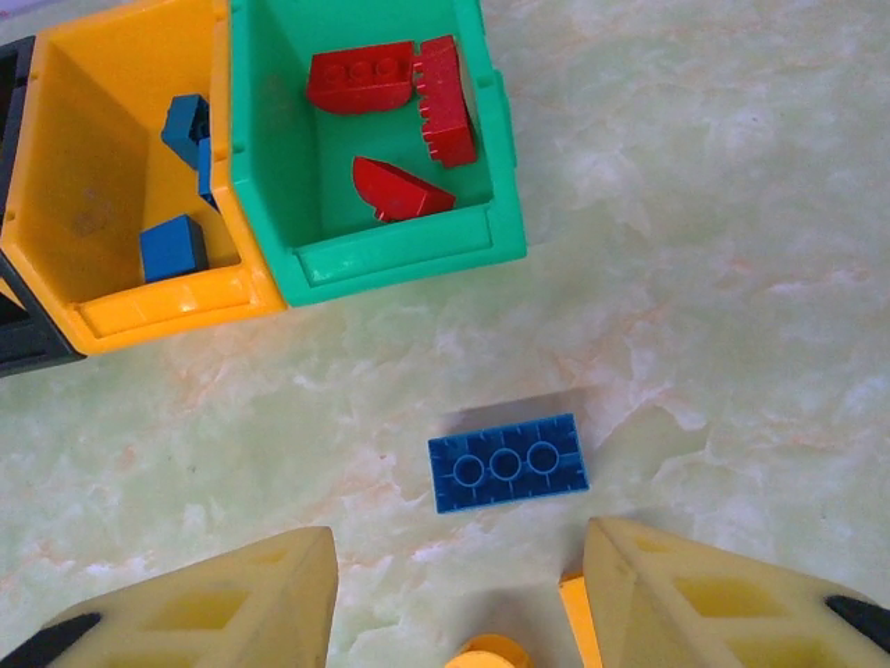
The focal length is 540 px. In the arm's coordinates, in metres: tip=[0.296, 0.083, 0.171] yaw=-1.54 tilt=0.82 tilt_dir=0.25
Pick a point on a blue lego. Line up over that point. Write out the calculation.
Blue lego: at (515, 462)
Going straight down, the gripper lands at: (542, 539)
Gap right in the picture ~ -0.007 m
Gap up in the picture ~ 0.031 m
Picture right, in the arm's axes = (cos(yaw), sin(yaw)) = (cos(-1.54), sin(-1.54)) = (0.031, -1.000)
Picture up, in the arm's axes = (-sin(yaw), cos(yaw)) = (1.000, 0.031)
Move = gap right * picture right + gap up * picture up = -0.007 * (0.031, -1.000) + 0.031 * (1.000, 0.031) = (0.031, 0.008) m
Goal = tip + move = (0.296, 0.083) + (0.031, 0.008) = (0.327, 0.091) m
Length of the move = sqrt(0.031**2 + 0.008**2) = 0.032 m
Lined up to begin with (within 0.02 m)? 0.032 >= 0.02, so no
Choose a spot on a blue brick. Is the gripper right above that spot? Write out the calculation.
Blue brick: at (187, 125)
Going straight down, the gripper lands at: (542, 539)
Gap right in the picture ~ -0.184 m
Gap up in the picture ~ 0.232 m
Picture right, in the arm's axes = (cos(yaw), sin(yaw)) = (cos(-1.54), sin(-1.54)) = (0.031, -1.000)
Picture up, in the arm's axes = (-sin(yaw), cos(yaw)) = (1.000, 0.031)
Move = gap right * picture right + gap up * picture up = -0.184 * (0.031, -1.000) + 0.232 * (1.000, 0.031) = (0.226, 0.191) m
Goal = tip + move = (0.296, 0.083) + (0.226, 0.191) = (0.522, 0.274) m
Length of the move = sqrt(0.226**2 + 0.191**2) = 0.296 m
Lined up (within 0.02 m)? 0.296 >= 0.02, so no
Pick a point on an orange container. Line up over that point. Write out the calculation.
Orange container: at (98, 180)
Going straight down, the gripper lands at: (542, 539)
Gap right in the picture ~ -0.234 m
Gap up in the picture ~ 0.199 m
Picture right, in the arm's axes = (cos(yaw), sin(yaw)) = (cos(-1.54), sin(-1.54)) = (0.031, -1.000)
Picture up, in the arm's axes = (-sin(yaw), cos(yaw)) = (1.000, 0.031)
Move = gap right * picture right + gap up * picture up = -0.234 * (0.031, -1.000) + 0.199 * (1.000, 0.031) = (0.192, 0.240) m
Goal = tip + move = (0.296, 0.083) + (0.192, 0.240) = (0.488, 0.323) m
Length of the move = sqrt(0.192**2 + 0.240**2) = 0.307 m
Lined up to begin with (within 0.02 m)? 0.307 >= 0.02, so no
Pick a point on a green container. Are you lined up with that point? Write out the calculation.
Green container: at (295, 167)
Going straight down, the gripper lands at: (542, 539)
Gap right in the picture ~ -0.109 m
Gap up in the picture ~ 0.186 m
Picture right, in the arm's axes = (cos(yaw), sin(yaw)) = (cos(-1.54), sin(-1.54)) = (0.031, -1.000)
Picture up, in the arm's axes = (-sin(yaw), cos(yaw)) = (1.000, 0.031)
Move = gap right * picture right + gap up * picture up = -0.109 * (0.031, -1.000) + 0.186 * (1.000, 0.031) = (0.183, 0.115) m
Goal = tip + move = (0.296, 0.083) + (0.183, 0.115) = (0.479, 0.198) m
Length of the move = sqrt(0.183**2 + 0.115**2) = 0.216 m
Lined up (within 0.02 m)? 0.216 >= 0.02, so no
